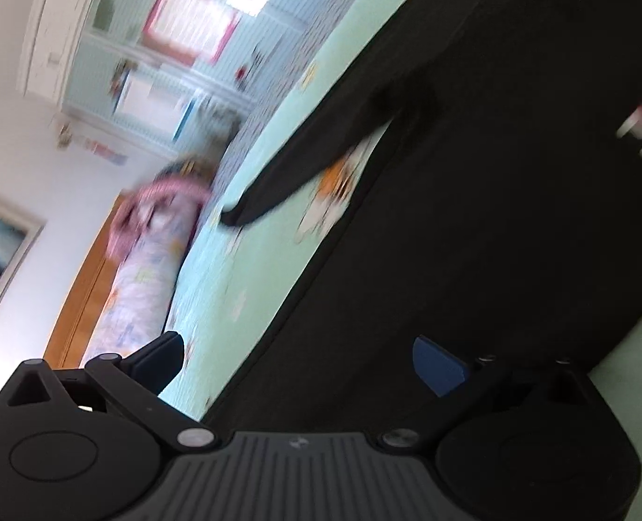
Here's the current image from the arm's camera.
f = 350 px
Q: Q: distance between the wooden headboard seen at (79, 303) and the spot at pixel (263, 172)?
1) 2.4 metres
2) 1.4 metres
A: 2)
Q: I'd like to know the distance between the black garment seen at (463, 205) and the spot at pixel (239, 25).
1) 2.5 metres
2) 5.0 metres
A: 1)
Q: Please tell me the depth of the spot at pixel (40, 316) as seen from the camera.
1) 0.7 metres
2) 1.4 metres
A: 2)
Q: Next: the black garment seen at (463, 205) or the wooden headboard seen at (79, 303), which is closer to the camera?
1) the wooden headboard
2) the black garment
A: 2)
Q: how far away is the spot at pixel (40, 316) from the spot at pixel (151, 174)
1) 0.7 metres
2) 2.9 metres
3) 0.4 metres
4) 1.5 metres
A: 4)
